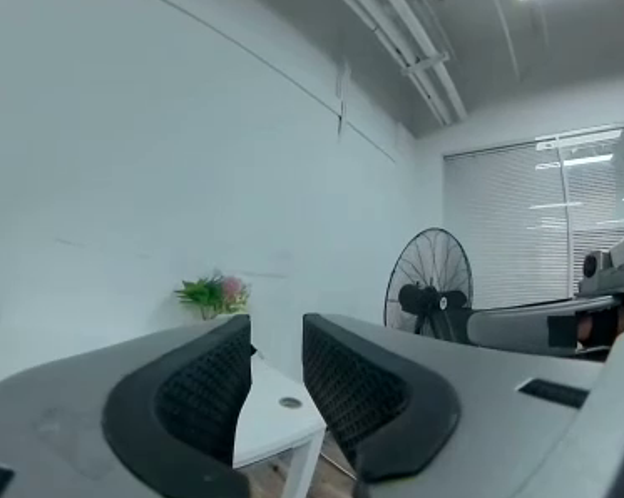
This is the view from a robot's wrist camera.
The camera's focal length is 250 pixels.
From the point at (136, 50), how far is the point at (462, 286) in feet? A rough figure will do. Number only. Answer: 7
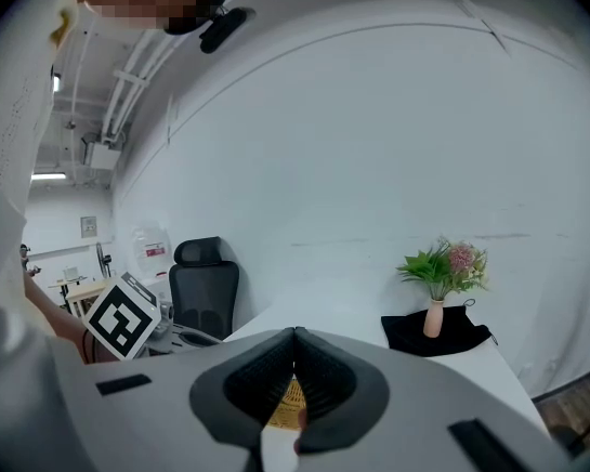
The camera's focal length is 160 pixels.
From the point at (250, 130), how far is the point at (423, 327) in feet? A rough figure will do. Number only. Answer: 4
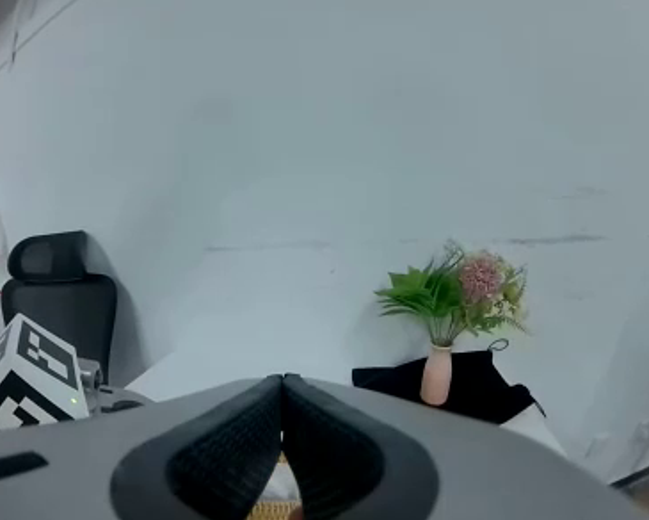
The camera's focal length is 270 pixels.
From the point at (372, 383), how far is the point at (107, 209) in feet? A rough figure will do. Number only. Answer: 3
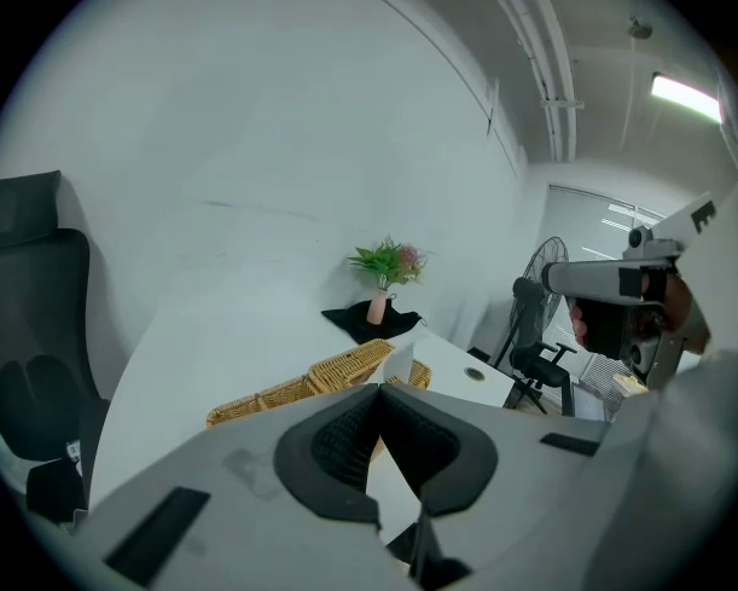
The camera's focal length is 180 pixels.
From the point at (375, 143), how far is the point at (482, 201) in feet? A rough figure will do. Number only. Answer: 3
